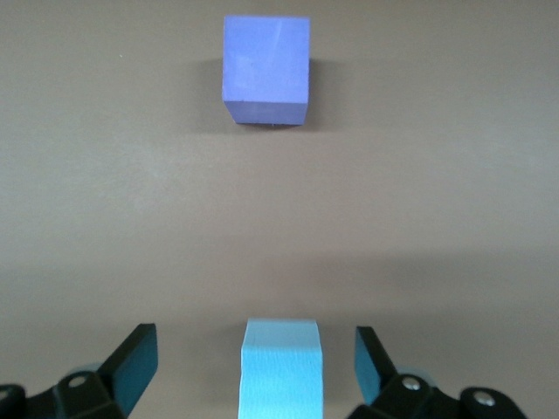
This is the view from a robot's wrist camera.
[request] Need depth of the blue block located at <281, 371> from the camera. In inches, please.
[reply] approx. 8.4 in
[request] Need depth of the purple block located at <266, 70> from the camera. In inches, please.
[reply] approx. 9.2 in
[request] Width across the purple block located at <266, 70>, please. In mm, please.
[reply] approx. 60 mm
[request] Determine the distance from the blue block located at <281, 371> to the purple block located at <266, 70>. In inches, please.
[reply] approx. 7.9 in
